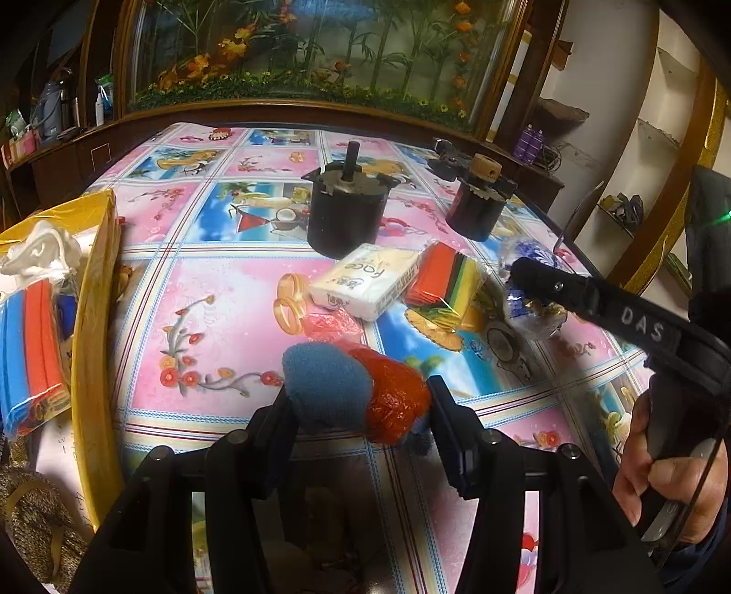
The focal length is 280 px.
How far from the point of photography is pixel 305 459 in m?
0.117

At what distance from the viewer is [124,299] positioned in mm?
147

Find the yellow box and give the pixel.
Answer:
(93, 293)

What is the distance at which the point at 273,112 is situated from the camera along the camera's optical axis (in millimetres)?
945

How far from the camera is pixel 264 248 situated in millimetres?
215

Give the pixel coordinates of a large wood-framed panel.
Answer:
(320, 54)

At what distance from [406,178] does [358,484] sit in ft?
1.324

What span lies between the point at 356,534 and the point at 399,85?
1.513m

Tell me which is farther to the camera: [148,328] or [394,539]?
[148,328]

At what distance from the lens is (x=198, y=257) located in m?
0.191

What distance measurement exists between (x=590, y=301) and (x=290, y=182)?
31.8 cm

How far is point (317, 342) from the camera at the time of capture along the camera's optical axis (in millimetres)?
108

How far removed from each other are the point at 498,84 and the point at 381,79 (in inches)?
24.13

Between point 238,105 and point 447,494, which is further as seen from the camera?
point 238,105

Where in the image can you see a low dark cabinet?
(54,155)

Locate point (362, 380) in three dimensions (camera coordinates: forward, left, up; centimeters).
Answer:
(10.0, 0.1, -2.7)

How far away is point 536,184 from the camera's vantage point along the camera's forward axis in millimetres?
1287

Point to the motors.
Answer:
(344, 215)

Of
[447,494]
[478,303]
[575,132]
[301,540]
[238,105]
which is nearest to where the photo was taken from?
[301,540]

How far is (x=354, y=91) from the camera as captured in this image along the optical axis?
100.7cm

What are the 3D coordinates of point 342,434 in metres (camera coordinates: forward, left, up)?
(0.130, 0.011, -0.064)

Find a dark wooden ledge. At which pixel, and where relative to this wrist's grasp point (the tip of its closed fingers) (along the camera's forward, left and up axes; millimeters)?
(292, 111), offset (832, 310, 877)

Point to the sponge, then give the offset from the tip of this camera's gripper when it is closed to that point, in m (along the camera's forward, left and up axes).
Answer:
(326,384), offset (-0.034, 0.013, 0.008)
